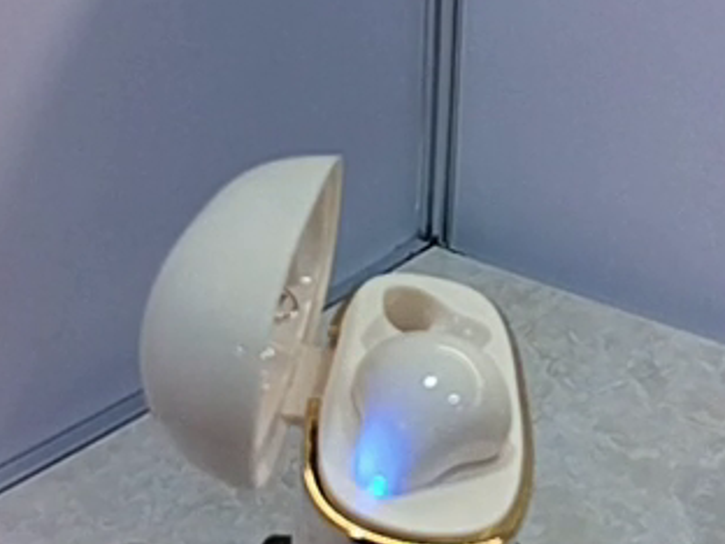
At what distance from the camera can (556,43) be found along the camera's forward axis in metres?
0.793

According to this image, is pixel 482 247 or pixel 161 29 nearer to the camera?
pixel 161 29

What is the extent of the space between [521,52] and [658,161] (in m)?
0.192

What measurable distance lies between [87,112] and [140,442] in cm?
25.8

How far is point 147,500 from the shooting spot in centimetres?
54.6

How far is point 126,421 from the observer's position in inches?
24.79

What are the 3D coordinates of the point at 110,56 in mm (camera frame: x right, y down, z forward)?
(-188, -155, 549)

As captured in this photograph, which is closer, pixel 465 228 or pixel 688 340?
pixel 688 340

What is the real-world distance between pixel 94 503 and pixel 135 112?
29.5 cm

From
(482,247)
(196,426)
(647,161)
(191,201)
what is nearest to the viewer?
(196,426)

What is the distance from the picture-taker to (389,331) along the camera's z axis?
8.2 cm

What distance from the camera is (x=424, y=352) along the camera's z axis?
77 millimetres

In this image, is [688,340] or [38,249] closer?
[38,249]

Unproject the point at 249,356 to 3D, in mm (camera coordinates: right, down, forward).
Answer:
(-11, 8, 78)

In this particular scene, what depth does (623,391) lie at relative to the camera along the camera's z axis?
0.665m

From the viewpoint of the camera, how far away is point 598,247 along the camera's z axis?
852 mm

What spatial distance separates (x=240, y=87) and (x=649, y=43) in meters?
0.402

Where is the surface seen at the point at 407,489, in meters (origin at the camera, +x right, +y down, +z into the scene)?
(0.004, 0.020, 0.072)

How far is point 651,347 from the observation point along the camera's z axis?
2.371 feet

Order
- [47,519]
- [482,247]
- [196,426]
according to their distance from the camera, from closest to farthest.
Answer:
[196,426], [47,519], [482,247]

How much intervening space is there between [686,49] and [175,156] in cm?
48.9

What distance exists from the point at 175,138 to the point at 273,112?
114 millimetres

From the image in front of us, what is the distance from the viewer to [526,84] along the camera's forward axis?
2.739 ft
